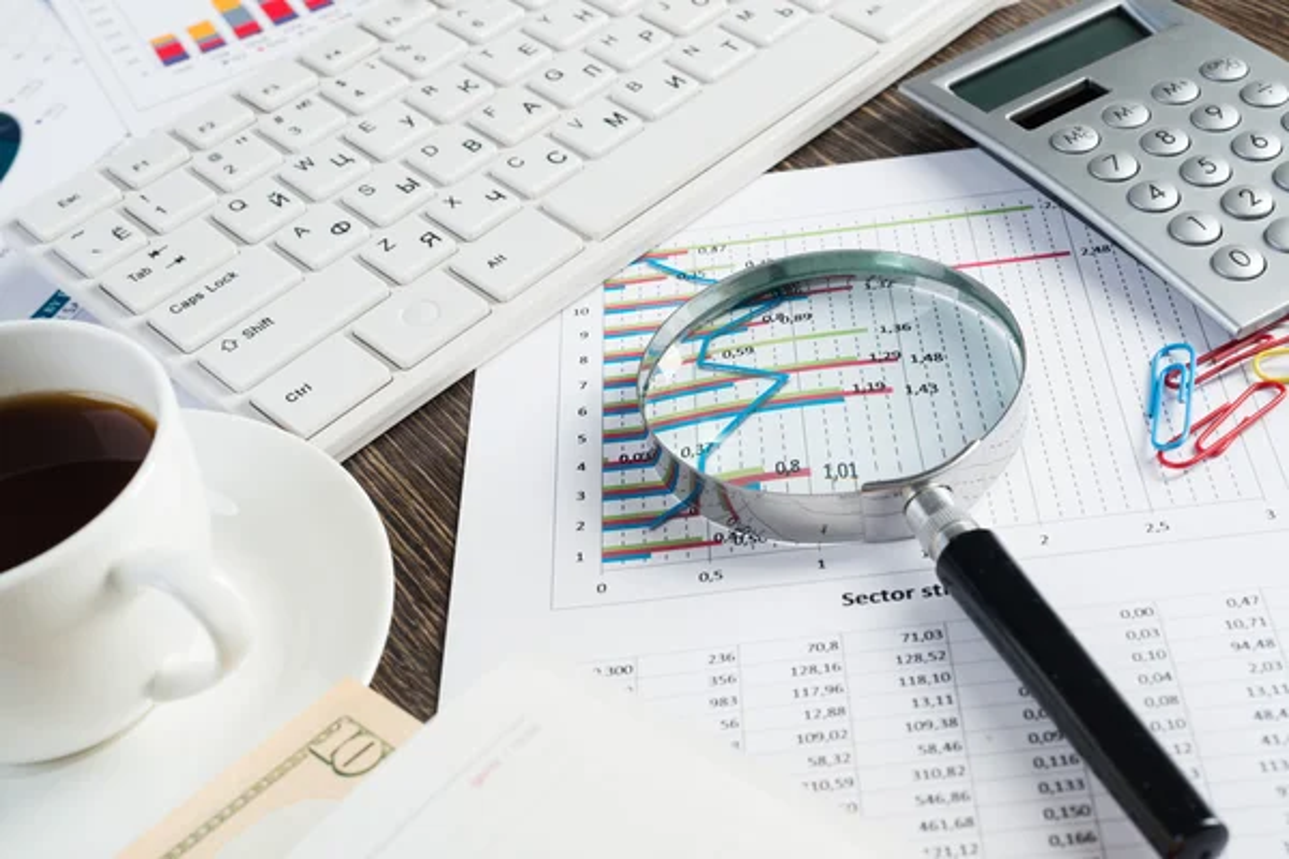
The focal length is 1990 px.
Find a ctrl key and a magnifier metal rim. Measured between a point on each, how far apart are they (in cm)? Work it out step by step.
Ctrl key: at (321, 387), depth ~ 38.8 cm
Magnifier metal rim: at (813, 271), depth ~ 38.8 cm
Gap across the image ~ 9.9 cm
Depth gap = 38.8 - 38.8 = 0.0 cm
Distance = sqrt(gap across the image**2 + depth gap**2) = sqrt(9.9**2 + 0.0**2) = 9.9 cm
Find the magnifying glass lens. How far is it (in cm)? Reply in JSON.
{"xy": [836, 385], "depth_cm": 36.9}
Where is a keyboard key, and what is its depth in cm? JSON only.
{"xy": [712, 125], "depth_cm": 42.7}
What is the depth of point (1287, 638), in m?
0.333
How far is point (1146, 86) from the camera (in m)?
0.419
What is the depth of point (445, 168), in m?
0.424
